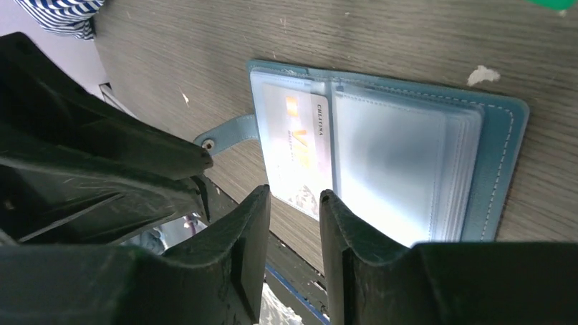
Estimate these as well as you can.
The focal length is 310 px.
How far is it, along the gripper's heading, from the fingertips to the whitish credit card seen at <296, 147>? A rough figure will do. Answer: Approximately 0.04 metres
